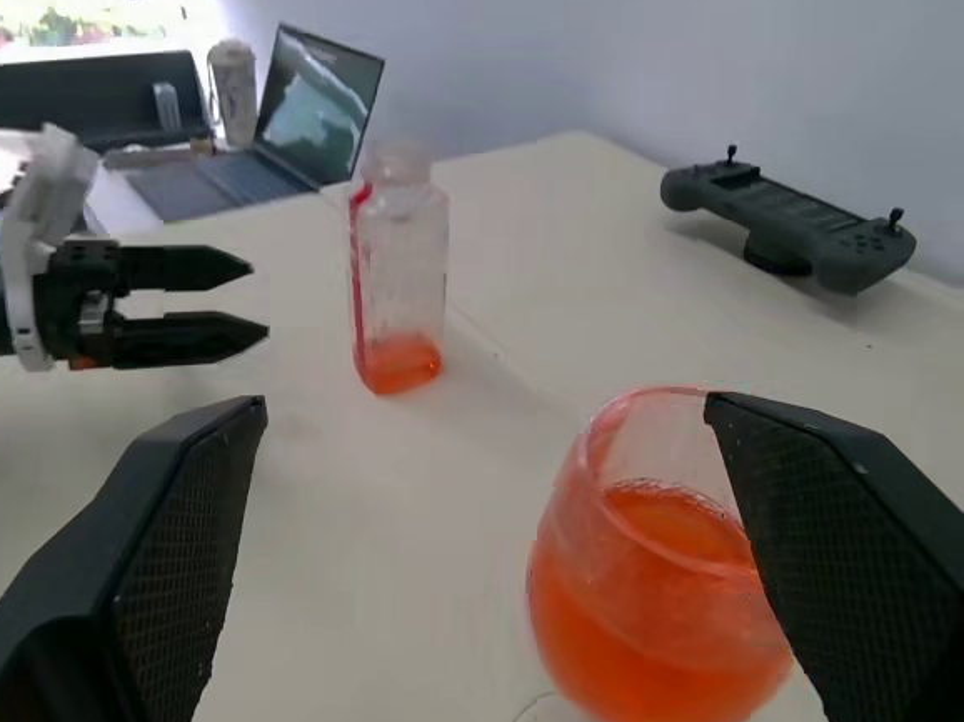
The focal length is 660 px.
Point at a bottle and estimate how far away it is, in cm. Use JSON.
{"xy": [399, 212], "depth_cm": 36.8}
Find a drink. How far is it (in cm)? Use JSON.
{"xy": [669, 649], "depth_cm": 15.1}
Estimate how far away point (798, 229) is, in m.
0.52
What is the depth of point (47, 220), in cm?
31.9
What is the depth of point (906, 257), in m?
0.49
